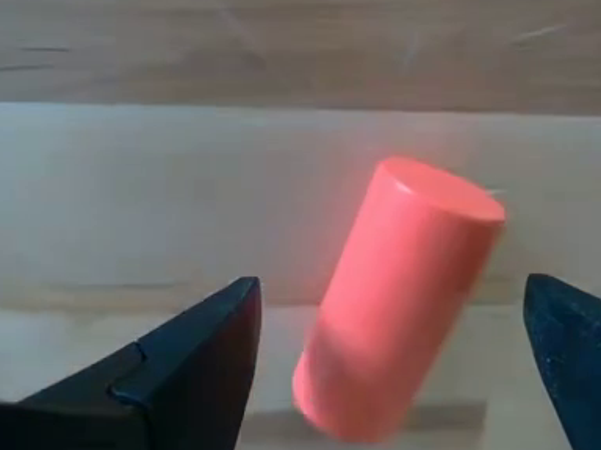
Need the farther of point (50, 133) and point (542, 364) from the camera. Return JSON.
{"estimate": "point (50, 133)"}
How far is it from point (50, 133) over to point (470, 444)? Measure in m. Return JSON.
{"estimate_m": 0.160}
What's the distance from my viewpoint to point (172, 366)? Measure in m. Return JSON.
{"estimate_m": 0.069}
What's the z-distance of point (143, 361) from the camera? Measure in m. Return JSON.
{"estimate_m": 0.071}
